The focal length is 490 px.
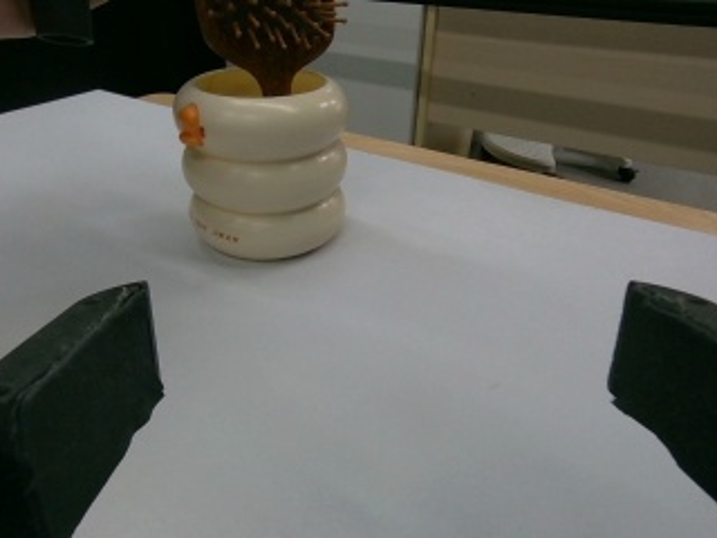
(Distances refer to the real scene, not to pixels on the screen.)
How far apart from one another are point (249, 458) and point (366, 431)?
0.048 meters

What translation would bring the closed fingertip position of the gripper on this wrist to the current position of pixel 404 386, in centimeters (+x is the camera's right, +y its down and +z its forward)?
(1.6, 4.7, 11.1)

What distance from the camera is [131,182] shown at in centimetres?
39.4

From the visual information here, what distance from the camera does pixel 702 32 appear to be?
3.582ft

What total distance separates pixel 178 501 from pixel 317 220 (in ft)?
0.579

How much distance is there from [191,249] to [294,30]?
14.7 centimetres

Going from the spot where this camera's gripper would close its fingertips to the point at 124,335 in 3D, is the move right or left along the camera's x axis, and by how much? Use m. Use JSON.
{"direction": "left", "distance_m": 0.041}

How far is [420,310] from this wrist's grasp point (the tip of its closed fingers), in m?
0.162

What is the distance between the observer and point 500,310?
0.274 meters

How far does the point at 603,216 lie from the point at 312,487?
0.303m

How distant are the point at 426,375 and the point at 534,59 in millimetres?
1295

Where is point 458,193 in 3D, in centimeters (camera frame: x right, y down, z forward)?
(8.0, -6.1, 39.8)

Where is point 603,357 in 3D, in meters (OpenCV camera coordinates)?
(0.121, 0.044, 0.245)

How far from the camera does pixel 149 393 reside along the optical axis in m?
0.083

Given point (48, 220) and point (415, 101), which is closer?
point (48, 220)

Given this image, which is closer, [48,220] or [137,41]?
[48,220]

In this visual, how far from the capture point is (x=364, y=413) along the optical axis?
0.211 meters

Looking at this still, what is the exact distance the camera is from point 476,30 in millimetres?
1326

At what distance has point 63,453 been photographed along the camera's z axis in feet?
0.202

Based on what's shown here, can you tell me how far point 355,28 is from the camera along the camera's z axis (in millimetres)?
1467

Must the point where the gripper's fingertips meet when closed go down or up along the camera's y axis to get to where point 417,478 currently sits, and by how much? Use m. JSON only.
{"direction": "down", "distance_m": 0.073}

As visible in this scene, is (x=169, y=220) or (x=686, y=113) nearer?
(x=169, y=220)

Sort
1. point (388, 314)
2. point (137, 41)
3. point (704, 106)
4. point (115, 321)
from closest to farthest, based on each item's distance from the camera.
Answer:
point (115, 321) < point (388, 314) < point (137, 41) < point (704, 106)

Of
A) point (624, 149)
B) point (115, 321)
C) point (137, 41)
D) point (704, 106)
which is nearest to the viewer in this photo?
point (115, 321)

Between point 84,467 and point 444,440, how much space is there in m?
0.159

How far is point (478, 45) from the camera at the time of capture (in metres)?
1.345

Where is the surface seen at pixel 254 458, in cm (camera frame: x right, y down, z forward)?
(-4.1, 7.4, 18.9)
